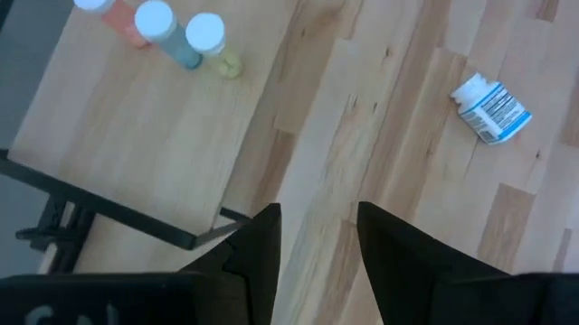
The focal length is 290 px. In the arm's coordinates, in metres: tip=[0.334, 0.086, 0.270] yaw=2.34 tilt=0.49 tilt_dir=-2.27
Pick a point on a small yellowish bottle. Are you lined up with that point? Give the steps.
Small yellowish bottle: pixel (205, 26)
Spot straight below the gripper: (313, 208)
Error right in the picture ~ -0.071 m
Error up in the picture ~ 0.122 m
Picture right, in the arm's axes = (cos(yaw), sin(yaw)) = (cos(2.34), sin(2.34)) = (-0.696, 0.718)
Picture up, in the arm's axes = (-sin(yaw), cos(yaw)) = (-0.718, -0.696)
Move = error right * picture right + error up * picture up = -0.071 * (-0.696, 0.718) + 0.122 * (-0.718, -0.696) = (-0.038, -0.136) m
New position = tip + move = (0.334, 0.086) + (-0.038, -0.136) = (0.296, -0.050) m
Distance to move = sqrt((-0.038)**2 + (-0.136)**2) = 0.141 m
Lined up (within 0.02 m)? 0.141 >= 0.02, so no
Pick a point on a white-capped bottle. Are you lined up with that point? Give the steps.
White-capped bottle: pixel (491, 109)
Spot straight below the gripper: (313, 208)
Error right in the picture ~ 0.212 m
Error up in the picture ~ 0.115 m
Picture right, in the arm's axes = (cos(yaw), sin(yaw)) = (cos(2.34), sin(2.34)) = (-0.696, 0.718)
Picture up, in the arm's axes = (-sin(yaw), cos(yaw)) = (-0.718, -0.696)
Move = error right * picture right + error up * picture up = 0.212 * (-0.696, 0.718) + 0.115 * (-0.718, -0.696) = (-0.230, 0.072) m
New position = tip + move = (0.334, 0.086) + (-0.230, 0.072) = (0.104, 0.158) m
Distance to move = sqrt((-0.230)**2 + 0.072**2) = 0.241 m
Lined up (within 0.02 m)? 0.241 >= 0.02, so no
